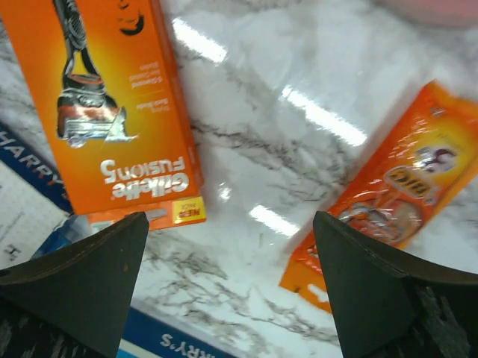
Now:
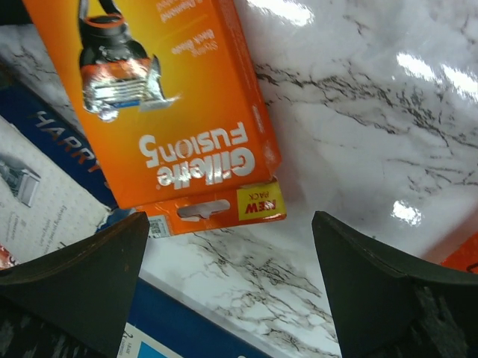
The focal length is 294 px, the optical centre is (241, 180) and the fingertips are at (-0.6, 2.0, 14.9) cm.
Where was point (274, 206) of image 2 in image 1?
[198, 213]
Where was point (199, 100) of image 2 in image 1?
[153, 140]
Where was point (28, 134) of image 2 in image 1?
out of view
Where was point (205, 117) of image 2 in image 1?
[155, 151]
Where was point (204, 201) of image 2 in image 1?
[147, 209]
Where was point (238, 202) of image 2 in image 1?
[173, 210]
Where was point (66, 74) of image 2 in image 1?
[44, 109]
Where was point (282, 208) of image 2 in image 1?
[204, 214]
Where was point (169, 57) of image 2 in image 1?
[133, 110]
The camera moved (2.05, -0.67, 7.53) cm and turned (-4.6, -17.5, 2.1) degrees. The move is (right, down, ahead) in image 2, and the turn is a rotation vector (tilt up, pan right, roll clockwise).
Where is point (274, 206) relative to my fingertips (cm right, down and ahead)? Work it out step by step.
Same point in image 1: (198, 213)
Lens distortion: small
Without the rotation = (198, 213) rotated by (4.6, 17.5, -2.1) degrees = (289, 189)
Shift in y = 189 - 206 = -17 px
Pixels from centre = 189 - 180 = 9 px
Depth = (focal length × move down - pixels from centre × move ahead) / shift = (294 × (-0.67) - 9 × 7.53) / (-17) = (-196.98 - 67.77) / (-17) = -264.75 / (-17) = 15.6 cm
Right of the camera = (x - centre x) × depth / focal length = (274 - 241) × 15.6 / 294 = 1.8 cm
Down from the camera = (y - centre y) × depth / focal length = (206 - 180) × 15.6 / 294 = 1.4 cm
Offset = (right, down, depth) - fingertips = (1.8, 1.4, 15.6) - (-0.6, 2.0, 14.9) = (2.4, -0.6, 0.7) cm
Between the fingers? maybe
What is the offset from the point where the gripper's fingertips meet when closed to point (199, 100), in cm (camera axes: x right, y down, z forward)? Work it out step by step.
Same point in image 1: (153, 140)
Lens distortion: small
Without the rotation = (153, 140) rotated by (4.6, 17.5, -2.1) degrees = (243, 119)
Shift in x = 243 - 199 = 44 px
Pixels from centre = 243 - 241 = 2 px
Depth = (focal length × move right - pixels from centre × move ahead) / shift = (294 × 2.05 - 2 × 7.53) / 44 = (602.7 - 15.06) / 44 = 587.64 / 44 = 13.4 cm
Right of the camera = (x - centre x) × depth / focal length = (199 - 241) × 13.4 / 294 = -1.9 cm
Down from the camera = (y - centre y) × depth / focal length = (100 - 180) × 13.4 / 294 = -3.6 cm
Offset = (right, down, depth) - fingertips = (-1.9, -3.6, 13.4) - (-0.6, 2.0, 14.9) = (-1.3, -5.6, -1.5) cm
Between the fingers? no
